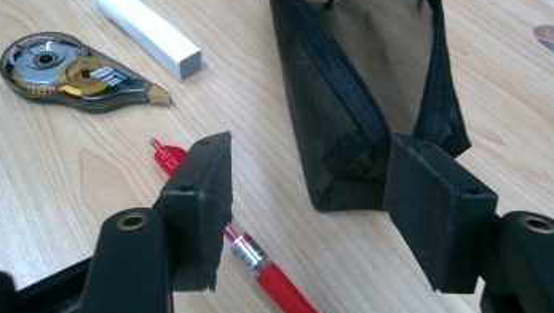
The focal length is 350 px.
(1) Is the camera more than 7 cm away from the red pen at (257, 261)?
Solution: yes
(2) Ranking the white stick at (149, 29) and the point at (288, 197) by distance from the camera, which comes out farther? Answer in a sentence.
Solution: In terms of distance to the camera, between the white stick at (149, 29) and the point at (288, 197) the larger belongs to the white stick at (149, 29).
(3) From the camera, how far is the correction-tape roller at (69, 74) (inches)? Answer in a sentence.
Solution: From where the picture was taken, the correction-tape roller at (69, 74) is about 8.0 in away.
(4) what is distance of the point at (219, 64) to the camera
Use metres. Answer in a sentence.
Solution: From where the picture was taken, the point at (219, 64) is about 0.243 m away.
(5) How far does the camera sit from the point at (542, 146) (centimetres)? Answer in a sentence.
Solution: The camera is separated from the point at (542, 146) by 24.0 cm.
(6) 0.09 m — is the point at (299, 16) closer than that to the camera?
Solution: no
